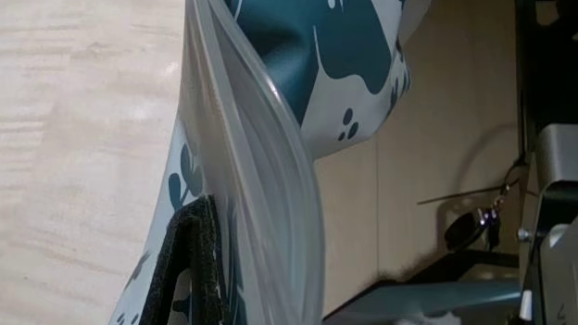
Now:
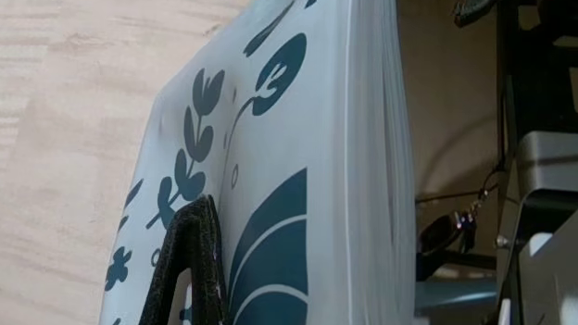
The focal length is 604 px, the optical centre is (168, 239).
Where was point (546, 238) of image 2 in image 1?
[563, 229]
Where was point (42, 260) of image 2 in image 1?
[65, 251]
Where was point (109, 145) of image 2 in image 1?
[128, 145]
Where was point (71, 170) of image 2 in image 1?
[93, 169]
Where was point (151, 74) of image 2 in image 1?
[167, 77]
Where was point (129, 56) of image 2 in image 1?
[146, 61]
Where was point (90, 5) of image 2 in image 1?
[109, 15]
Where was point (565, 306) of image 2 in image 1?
out of view
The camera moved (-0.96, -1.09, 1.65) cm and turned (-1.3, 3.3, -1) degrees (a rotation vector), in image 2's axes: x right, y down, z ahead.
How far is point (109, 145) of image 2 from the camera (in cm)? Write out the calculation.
Same point in image 1: (128, 145)
Lens distortion: small
With the camera's turn undone = (128, 145) rotated by (1.3, -3.3, 1) degrees = (94, 129)
Shift in y = 129 − 145 = -16 px
Pixels from centre = 129 − 239 = -110 px
Depth = (focal length × move down − pixels from centre × move ahead) / shift = (604 × (-1.09) − (-110) × 1.65) / (-16) = (-658.36 − (-181.5)) / (-16) = -476.86 / (-16) = 29.8 cm
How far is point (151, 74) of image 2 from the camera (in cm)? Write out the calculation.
Same point in image 1: (167, 77)
Lens distortion: small
With the camera's turn undone = (167, 77) rotated by (1.3, -3.3, 1) degrees = (135, 62)
Shift in x = 135 − 151 = -16 px
Pixels from centre = 135 − 168 = -33 px
Depth = (focal length × move right − pixels from centre × move ahead) / shift = (604 × (-0.96) − (-33) × 1.65) / (-16) = (-579.84 − (-54.45)) / (-16) = -525.39 / (-16) = 32.8 cm
